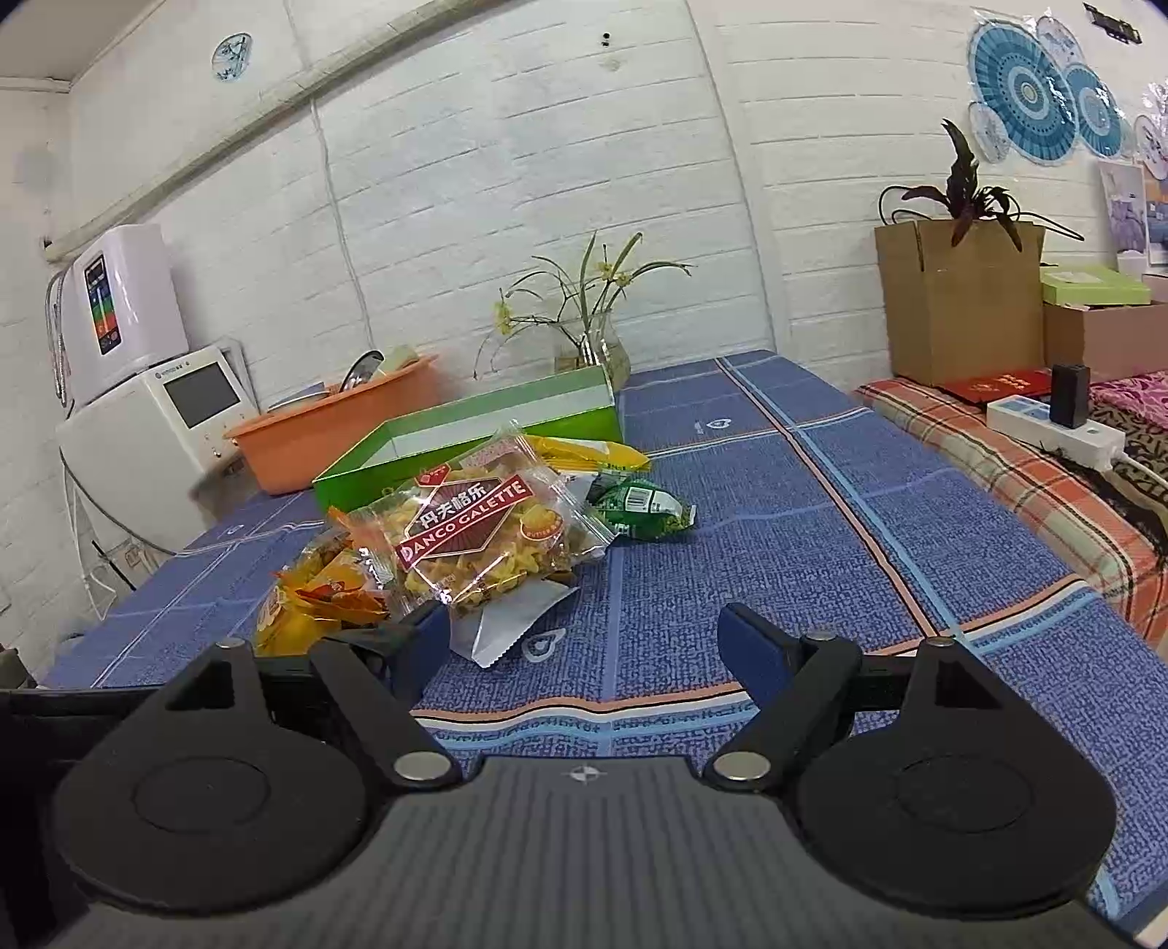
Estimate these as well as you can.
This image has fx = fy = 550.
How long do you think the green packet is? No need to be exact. My estimate is 2 inches.
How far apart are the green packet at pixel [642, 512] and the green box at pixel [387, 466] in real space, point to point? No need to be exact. It's about 9 inches.
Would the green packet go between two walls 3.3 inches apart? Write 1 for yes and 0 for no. 1
